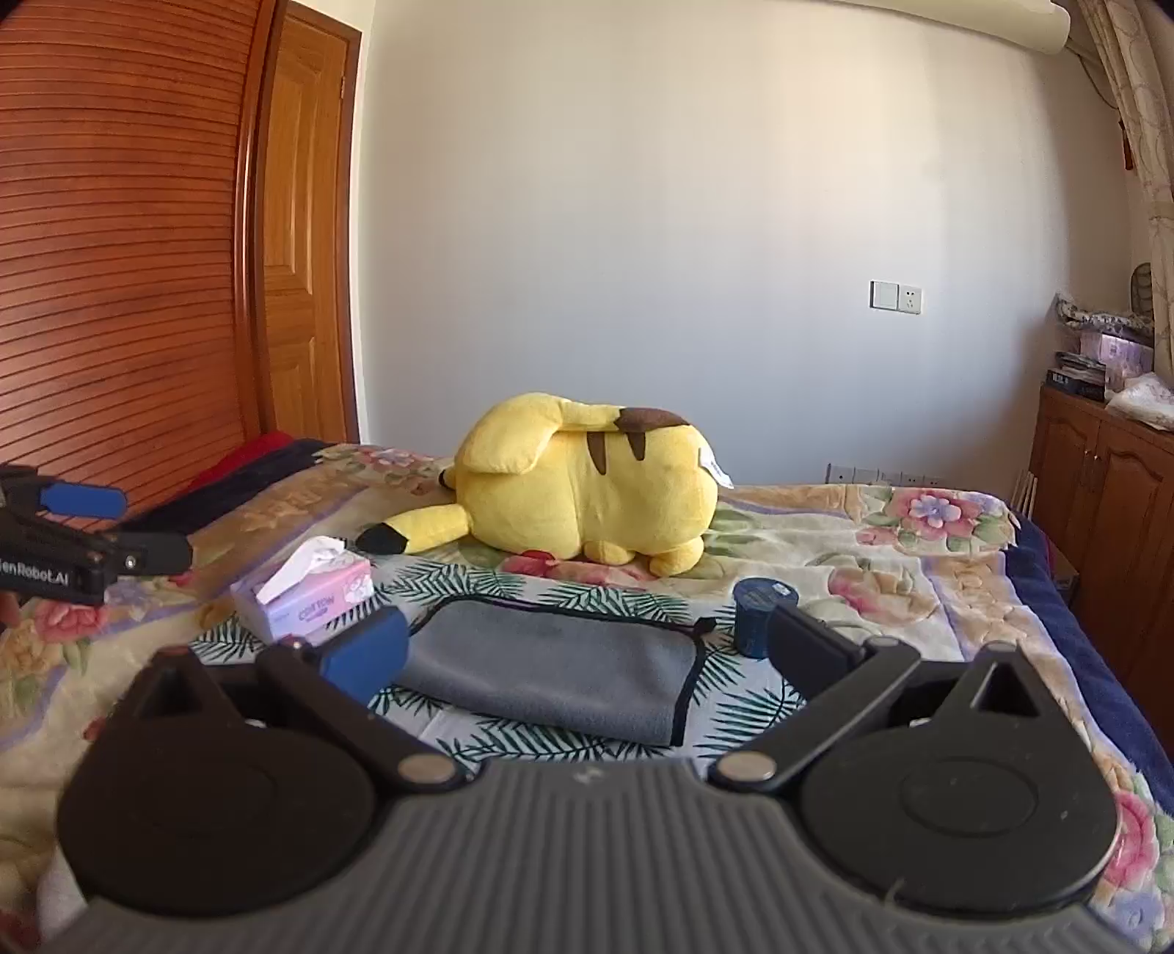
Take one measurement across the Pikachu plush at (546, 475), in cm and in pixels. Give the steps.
Actual size: about 21.1 cm
Endpoints: (541, 549), (553, 396)
Size in the image = sqrt((553 - 541)^2 + (549 - 396)^2) = 153 px
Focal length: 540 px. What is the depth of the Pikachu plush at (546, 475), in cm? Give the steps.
Depth = focal length * actual size / size in the image = 540 * 21.1 / 153 = 74.5 cm
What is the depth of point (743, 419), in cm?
161.5
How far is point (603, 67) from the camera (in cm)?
135.1
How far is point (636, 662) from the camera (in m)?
0.486
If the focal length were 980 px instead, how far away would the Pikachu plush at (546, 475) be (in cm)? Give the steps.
Depth = focal length * actual size / size in the image = 980 * 21.1 / 153 = 135.2 cm
